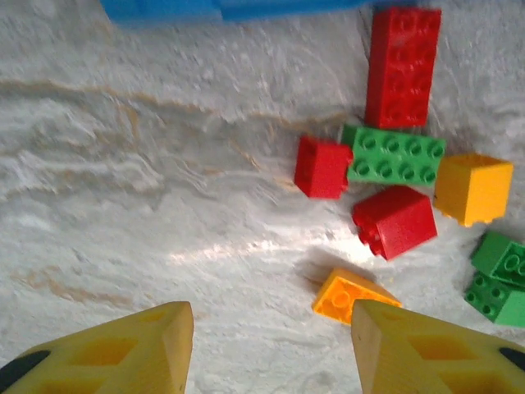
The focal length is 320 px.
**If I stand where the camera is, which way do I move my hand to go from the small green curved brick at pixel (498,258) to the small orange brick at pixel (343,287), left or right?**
left

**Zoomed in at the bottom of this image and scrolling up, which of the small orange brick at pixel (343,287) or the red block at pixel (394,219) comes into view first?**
the small orange brick

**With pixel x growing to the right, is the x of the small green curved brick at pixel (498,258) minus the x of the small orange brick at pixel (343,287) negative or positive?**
positive

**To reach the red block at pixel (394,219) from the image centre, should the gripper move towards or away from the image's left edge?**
away from

